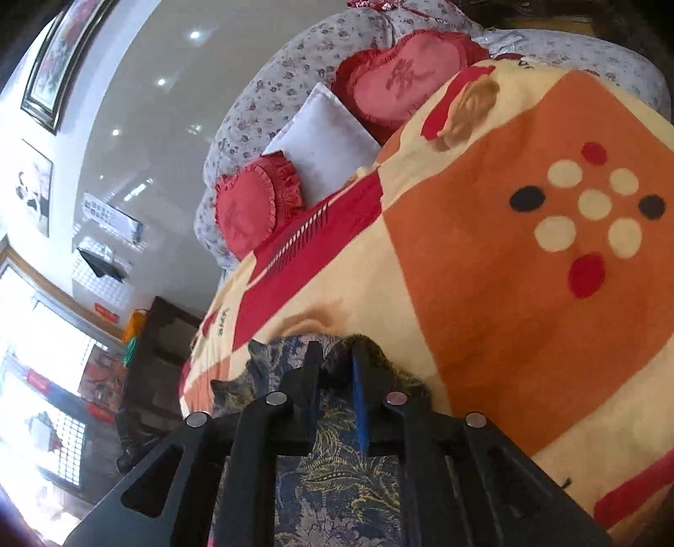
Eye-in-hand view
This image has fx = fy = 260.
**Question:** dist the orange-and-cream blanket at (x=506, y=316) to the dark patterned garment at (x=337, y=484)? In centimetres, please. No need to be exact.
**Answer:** Measured point to point, the orange-and-cream blanket at (x=506, y=316) and the dark patterned garment at (x=337, y=484) are 17 cm apart.

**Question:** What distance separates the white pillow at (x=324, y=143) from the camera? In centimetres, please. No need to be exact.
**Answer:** The white pillow at (x=324, y=143) sits 60 cm from the camera.

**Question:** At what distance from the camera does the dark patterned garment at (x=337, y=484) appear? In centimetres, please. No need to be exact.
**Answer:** Along the camera's viewing axis, the dark patterned garment at (x=337, y=484) is 15 cm out.

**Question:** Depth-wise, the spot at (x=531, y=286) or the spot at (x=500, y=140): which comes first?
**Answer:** Of the spot at (x=531, y=286) and the spot at (x=500, y=140), nearest the camera position is the spot at (x=531, y=286).

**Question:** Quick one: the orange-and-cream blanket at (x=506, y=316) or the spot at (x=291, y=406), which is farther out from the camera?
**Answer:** Measured from the camera, the farther of the spot at (x=291, y=406) and the orange-and-cream blanket at (x=506, y=316) is the orange-and-cream blanket at (x=506, y=316).

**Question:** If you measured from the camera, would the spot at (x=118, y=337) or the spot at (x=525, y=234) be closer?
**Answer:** Weighing the spot at (x=118, y=337) against the spot at (x=525, y=234) for camera distance, the nearer is the spot at (x=525, y=234).

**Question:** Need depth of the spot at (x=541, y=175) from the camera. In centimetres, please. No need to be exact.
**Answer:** The distance from the camera to the spot at (x=541, y=175) is 15 cm.

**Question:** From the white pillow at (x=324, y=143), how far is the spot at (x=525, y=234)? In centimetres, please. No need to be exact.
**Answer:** The estimated distance from the spot at (x=525, y=234) to the white pillow at (x=324, y=143) is 59 cm.

